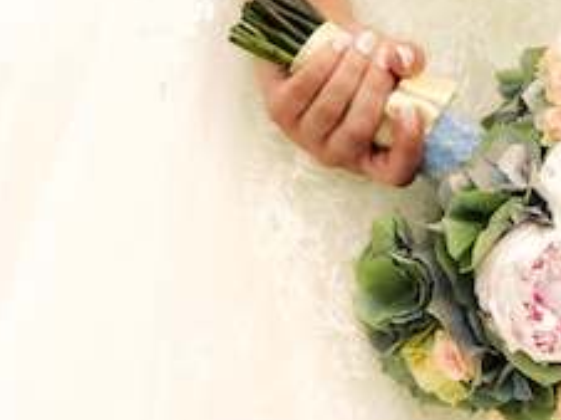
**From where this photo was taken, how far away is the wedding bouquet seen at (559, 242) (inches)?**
Roughly 67.6 in.

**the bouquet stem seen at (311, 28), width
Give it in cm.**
Roughly 4.1 cm.

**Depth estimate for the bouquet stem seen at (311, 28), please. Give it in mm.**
Roughly 1853 mm.

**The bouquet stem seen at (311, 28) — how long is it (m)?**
Roughly 0.178 m.

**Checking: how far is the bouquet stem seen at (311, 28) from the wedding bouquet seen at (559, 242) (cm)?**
Roughly 24.5 cm.

